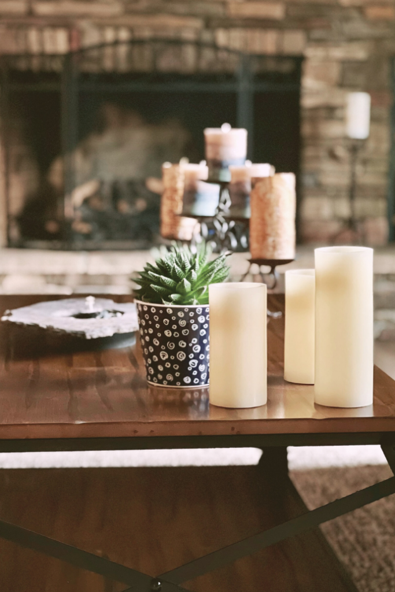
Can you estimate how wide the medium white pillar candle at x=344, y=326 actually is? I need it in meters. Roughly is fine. Approximately 0.07 m.
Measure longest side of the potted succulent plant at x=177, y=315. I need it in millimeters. Approximately 187 mm.
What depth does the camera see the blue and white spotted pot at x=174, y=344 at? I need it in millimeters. Approximately 1470 mm.
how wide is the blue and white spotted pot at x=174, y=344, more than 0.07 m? Yes.
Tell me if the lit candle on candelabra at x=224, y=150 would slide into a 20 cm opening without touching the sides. Yes.
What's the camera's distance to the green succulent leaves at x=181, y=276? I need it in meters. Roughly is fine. Approximately 1.48 m.
